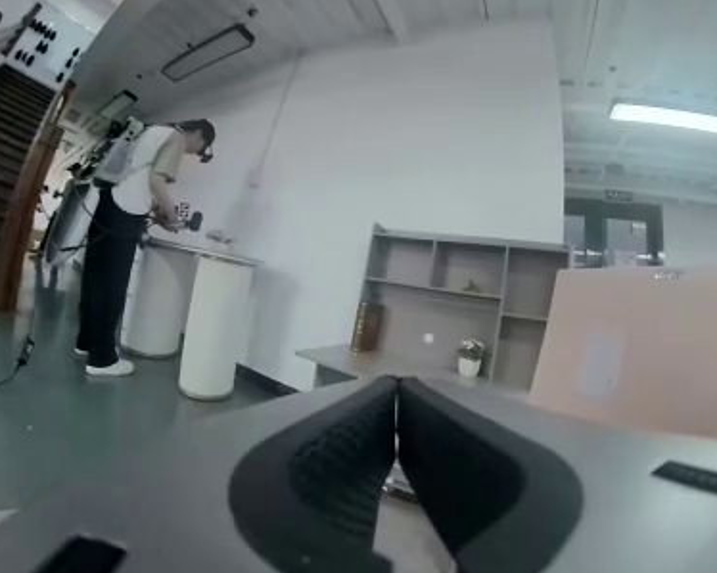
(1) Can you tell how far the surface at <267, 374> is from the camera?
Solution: 1.73 m
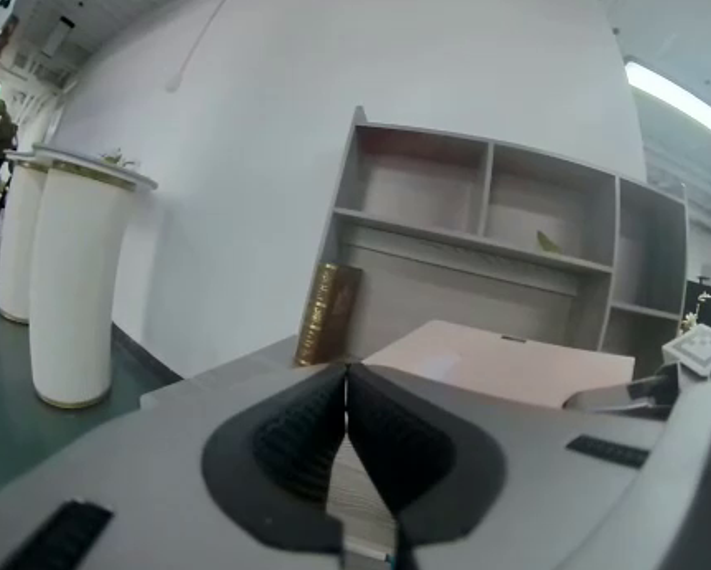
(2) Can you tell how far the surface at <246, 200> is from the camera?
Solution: 0.73 m
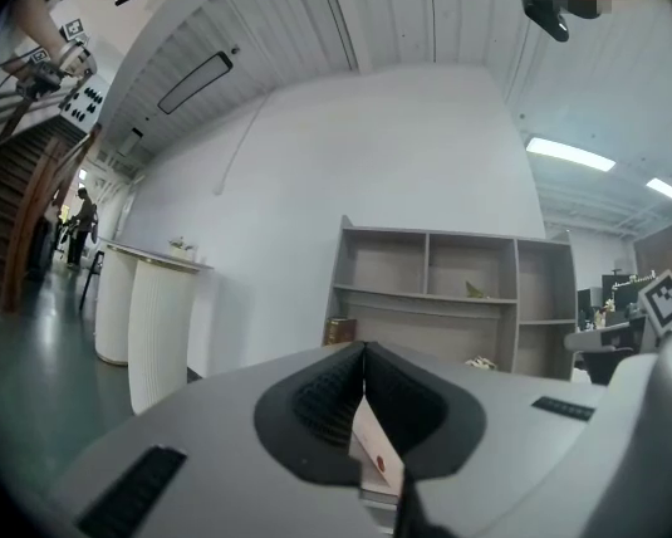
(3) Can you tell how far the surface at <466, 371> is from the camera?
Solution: 0.07 m
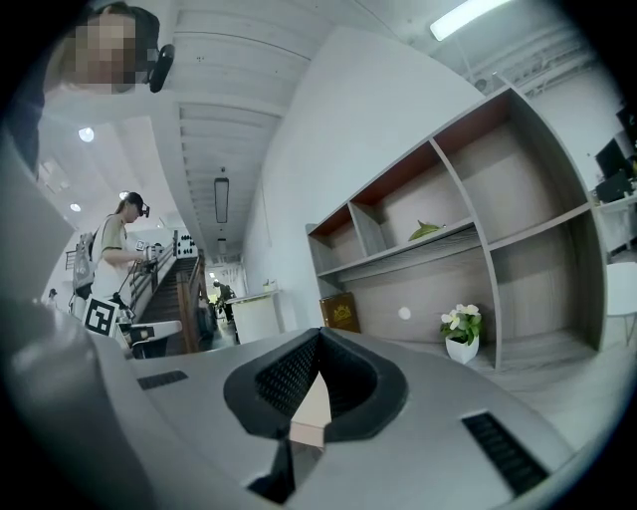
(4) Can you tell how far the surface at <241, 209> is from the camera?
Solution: 2.94 m
